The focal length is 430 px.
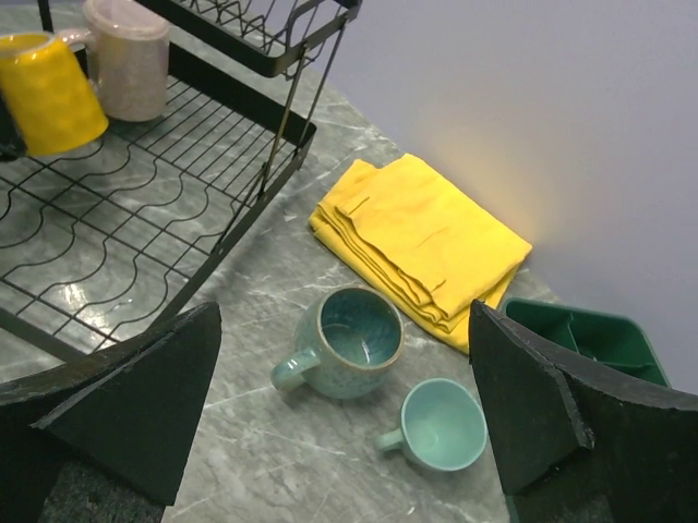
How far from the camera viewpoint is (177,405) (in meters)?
0.114

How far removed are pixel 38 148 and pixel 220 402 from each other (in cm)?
29.3

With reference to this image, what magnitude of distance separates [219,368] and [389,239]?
0.267 meters

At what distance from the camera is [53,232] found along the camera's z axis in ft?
1.455

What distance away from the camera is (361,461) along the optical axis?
16.68 inches

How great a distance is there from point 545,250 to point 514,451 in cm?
62.5

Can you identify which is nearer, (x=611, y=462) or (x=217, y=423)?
(x=611, y=462)

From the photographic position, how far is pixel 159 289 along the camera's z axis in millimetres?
450

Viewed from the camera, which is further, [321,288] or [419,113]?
[419,113]

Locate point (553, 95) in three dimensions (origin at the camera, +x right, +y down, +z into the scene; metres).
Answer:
(0.263, -0.220, 0.570)

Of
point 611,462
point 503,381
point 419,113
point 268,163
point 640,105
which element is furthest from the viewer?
point 419,113

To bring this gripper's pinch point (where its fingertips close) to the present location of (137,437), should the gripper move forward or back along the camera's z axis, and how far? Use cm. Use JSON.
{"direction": "back", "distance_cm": 5.4}

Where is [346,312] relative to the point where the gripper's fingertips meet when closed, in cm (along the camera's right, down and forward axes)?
(-0.6, 3.9, 32.0)

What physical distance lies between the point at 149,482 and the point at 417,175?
624 millimetres

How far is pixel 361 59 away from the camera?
0.742 m

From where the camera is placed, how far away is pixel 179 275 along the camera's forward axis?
46.8cm

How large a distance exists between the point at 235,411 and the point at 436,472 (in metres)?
0.218

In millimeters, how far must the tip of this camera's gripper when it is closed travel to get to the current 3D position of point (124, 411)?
75

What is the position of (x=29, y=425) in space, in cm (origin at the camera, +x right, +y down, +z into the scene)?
(-5.0, 2.5, 6.5)

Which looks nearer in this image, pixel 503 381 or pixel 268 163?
pixel 503 381

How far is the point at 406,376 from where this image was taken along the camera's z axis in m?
0.499

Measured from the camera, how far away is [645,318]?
2.017 ft

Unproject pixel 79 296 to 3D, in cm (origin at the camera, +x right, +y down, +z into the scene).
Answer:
(-27.2, 3.7, 41.5)

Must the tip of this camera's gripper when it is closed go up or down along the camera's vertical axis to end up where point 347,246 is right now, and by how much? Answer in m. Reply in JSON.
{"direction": "up", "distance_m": 0.035}

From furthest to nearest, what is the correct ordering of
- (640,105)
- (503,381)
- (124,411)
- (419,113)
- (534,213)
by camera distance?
1. (419,113)
2. (534,213)
3. (640,105)
4. (503,381)
5. (124,411)

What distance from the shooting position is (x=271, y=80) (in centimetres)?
74.1

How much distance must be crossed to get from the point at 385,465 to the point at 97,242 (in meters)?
0.382
